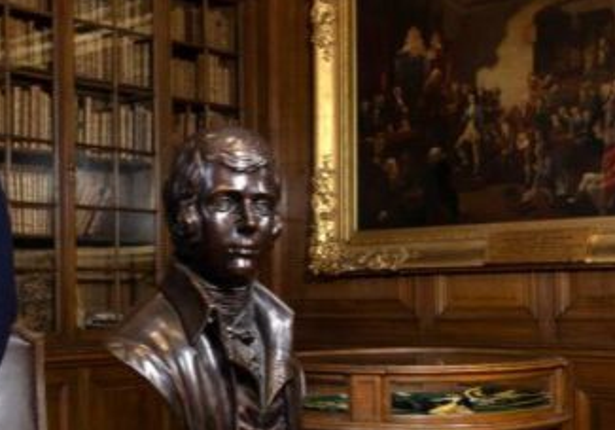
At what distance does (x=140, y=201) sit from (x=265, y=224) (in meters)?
4.14

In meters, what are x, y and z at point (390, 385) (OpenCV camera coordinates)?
(0.26, 0.53, 3.86)

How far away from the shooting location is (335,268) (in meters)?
6.15

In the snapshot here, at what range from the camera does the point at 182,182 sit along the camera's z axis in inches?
73.5

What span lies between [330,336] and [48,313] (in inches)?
59.2

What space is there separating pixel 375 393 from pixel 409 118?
2.37 m

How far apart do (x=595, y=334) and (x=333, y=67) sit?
6.35ft

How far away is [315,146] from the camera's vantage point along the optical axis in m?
6.30

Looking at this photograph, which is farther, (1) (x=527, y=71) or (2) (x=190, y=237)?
(1) (x=527, y=71)

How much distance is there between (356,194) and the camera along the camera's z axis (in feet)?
20.2

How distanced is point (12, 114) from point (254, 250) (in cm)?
371

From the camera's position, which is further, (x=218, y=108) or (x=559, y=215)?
(x=218, y=108)

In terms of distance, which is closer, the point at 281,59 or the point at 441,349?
the point at 441,349

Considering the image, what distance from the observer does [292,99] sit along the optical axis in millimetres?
6475

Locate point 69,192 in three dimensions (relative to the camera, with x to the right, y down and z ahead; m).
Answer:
(-1.11, -0.10, 5.55)

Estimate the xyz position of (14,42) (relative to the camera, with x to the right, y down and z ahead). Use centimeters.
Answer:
(-133, -78, 537)

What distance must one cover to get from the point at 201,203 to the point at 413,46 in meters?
4.25

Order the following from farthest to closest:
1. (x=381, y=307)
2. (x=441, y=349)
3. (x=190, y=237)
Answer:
(x=381, y=307), (x=441, y=349), (x=190, y=237)

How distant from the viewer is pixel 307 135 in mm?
6403

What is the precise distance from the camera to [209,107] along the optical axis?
632 cm

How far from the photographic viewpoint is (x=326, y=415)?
12.8ft

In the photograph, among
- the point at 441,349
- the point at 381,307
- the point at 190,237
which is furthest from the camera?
the point at 381,307

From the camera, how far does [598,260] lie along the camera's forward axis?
5.22 metres
